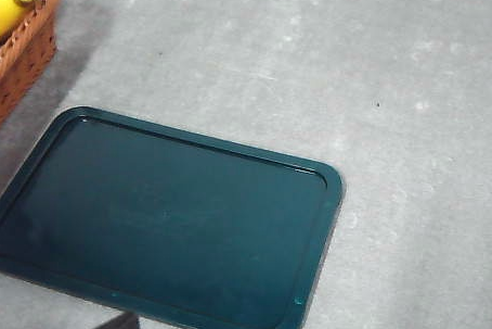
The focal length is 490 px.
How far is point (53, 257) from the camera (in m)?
0.383
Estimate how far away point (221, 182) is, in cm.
41.7
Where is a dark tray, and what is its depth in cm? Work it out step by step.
Pixel: (169, 222)
Edge pixels: (13, 178), (322, 265)
Size in the image = sqrt((322 - 13)**2 + (265 - 178)**2) = 321 px
True size ~ 27.4 cm
Distance = focal length * true size / size in the image = 490 * 27.4 / 321 = 41.8 cm
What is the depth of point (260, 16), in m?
0.525
